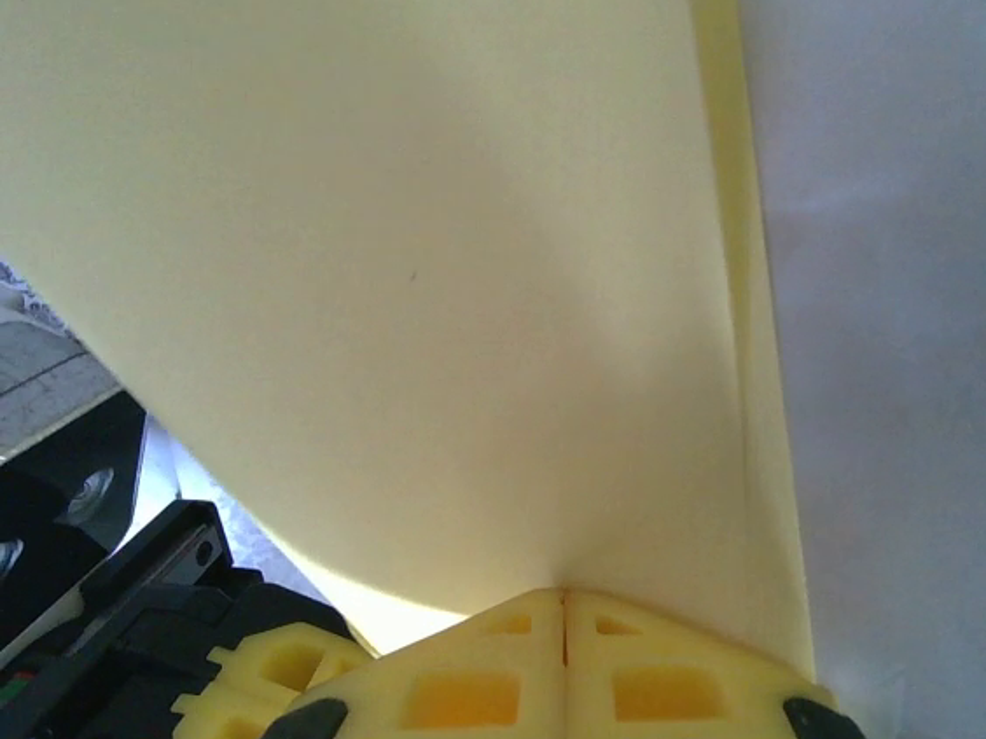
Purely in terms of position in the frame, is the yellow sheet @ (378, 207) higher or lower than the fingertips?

In the frame, the yellow sheet @ (378, 207) appears higher than the fingertips.

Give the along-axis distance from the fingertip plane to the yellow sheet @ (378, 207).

That'd be 1.3 centimetres.

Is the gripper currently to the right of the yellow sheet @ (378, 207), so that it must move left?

yes

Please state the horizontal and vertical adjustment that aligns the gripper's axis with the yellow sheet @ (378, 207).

The gripper should go 2.2 centimetres left and 5.4 centimetres up.

